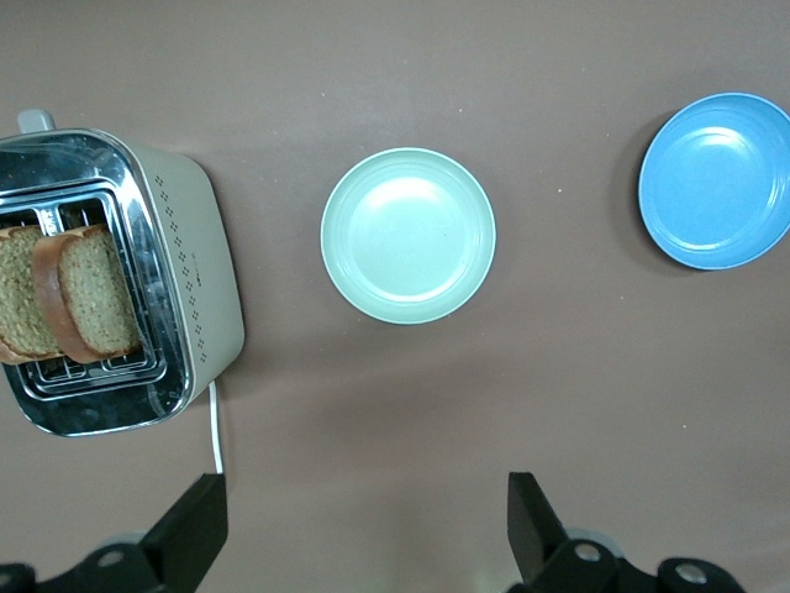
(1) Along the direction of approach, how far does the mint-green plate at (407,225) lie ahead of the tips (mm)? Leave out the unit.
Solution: 404
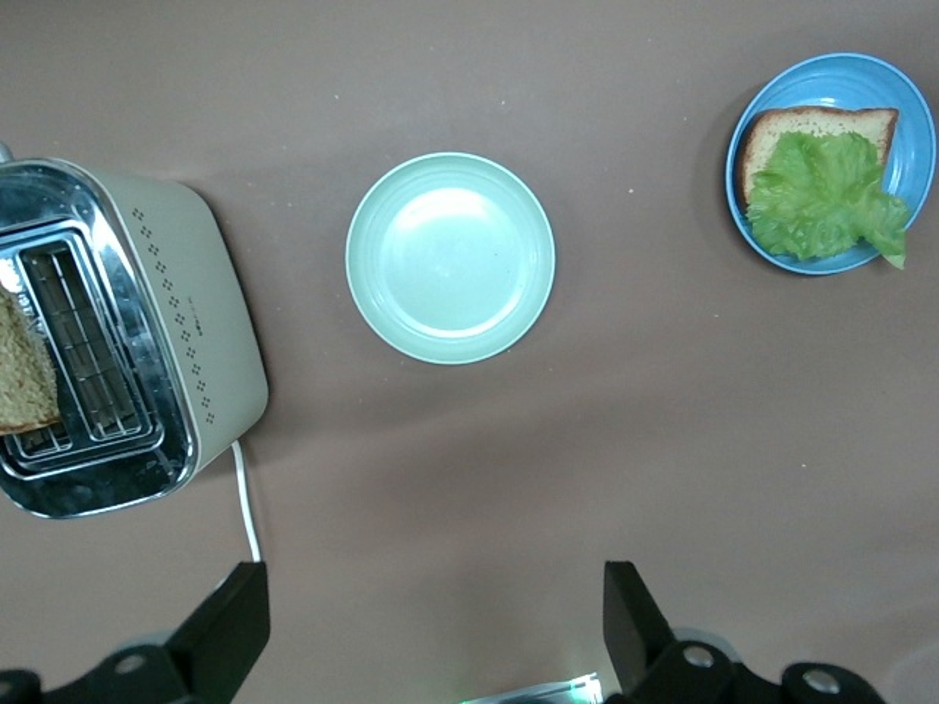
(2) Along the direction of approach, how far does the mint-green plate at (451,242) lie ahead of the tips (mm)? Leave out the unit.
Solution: 402
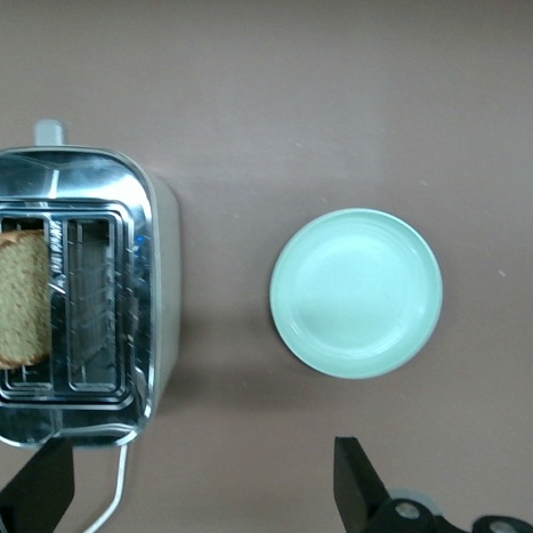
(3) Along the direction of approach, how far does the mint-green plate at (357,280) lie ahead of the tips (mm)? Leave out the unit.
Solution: 369
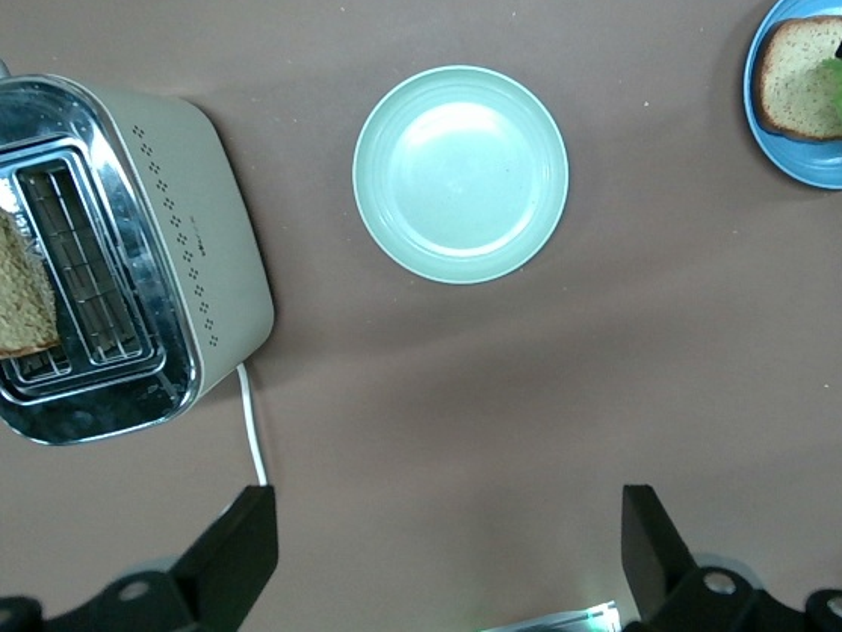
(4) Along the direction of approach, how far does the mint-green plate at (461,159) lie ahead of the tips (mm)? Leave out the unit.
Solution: 403
